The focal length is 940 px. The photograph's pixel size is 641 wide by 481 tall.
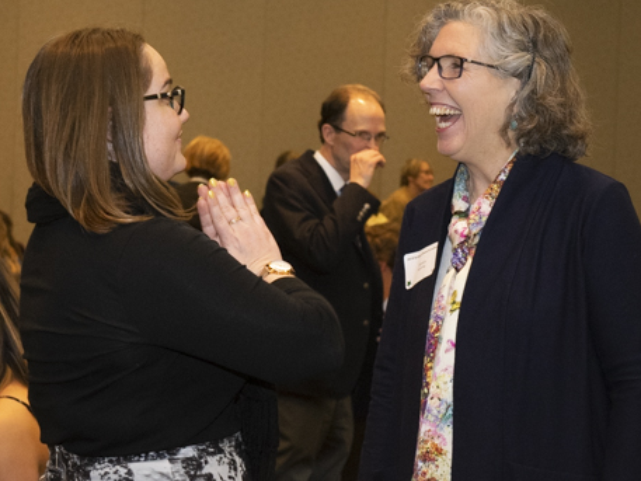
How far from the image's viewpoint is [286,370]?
4.64ft

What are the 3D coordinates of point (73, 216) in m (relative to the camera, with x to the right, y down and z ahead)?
(-0.38, -0.04, 1.45)

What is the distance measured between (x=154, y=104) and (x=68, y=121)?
148mm

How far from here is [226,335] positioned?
138 cm

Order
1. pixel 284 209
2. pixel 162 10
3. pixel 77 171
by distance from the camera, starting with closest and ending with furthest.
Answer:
pixel 77 171, pixel 284 209, pixel 162 10

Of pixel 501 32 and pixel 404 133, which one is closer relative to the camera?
pixel 501 32

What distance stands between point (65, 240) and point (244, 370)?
1.16 feet

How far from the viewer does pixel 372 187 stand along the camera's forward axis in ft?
28.3

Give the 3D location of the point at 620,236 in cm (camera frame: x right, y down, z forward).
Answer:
(50, -1, 154)

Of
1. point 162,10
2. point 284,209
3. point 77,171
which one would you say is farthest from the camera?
point 162,10

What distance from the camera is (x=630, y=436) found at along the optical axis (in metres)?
1.50

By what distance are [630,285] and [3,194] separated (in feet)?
21.3

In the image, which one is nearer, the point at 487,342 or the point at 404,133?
the point at 487,342

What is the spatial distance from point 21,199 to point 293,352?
6331 mm

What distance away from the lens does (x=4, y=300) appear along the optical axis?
245 cm

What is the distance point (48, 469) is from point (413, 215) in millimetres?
849

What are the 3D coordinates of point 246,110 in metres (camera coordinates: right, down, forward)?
(-0.65, -1.14, 8.15)

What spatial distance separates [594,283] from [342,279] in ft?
7.17

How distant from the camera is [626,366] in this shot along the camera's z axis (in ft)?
4.99

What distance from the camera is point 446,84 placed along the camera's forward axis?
5.74 ft

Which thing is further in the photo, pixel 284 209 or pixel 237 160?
pixel 237 160

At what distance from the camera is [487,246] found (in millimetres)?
1638

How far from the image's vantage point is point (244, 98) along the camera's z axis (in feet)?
26.7
